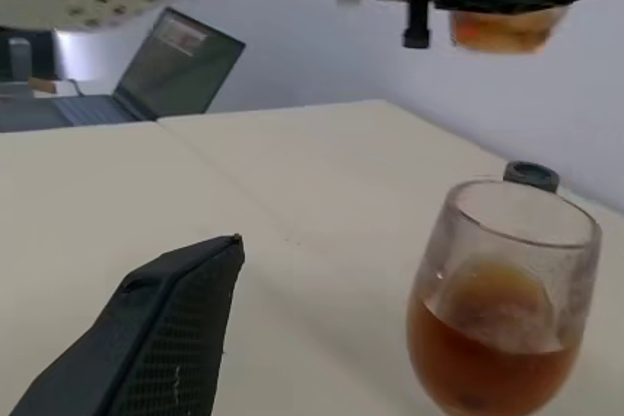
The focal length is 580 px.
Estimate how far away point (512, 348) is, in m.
0.204
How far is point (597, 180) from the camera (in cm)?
67.5
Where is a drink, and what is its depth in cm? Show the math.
Location: (492, 353)
Edge pixels: (446, 287), (537, 409)
Apparent size = sqrt((537 - 446)^2 + (409 - 287)^2) = 152 px
Actual size: about 5.8 cm
Depth = focal length * actual size / apparent size = 580 * 5.8 / 152 = 22.1 cm
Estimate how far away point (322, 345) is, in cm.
37.0
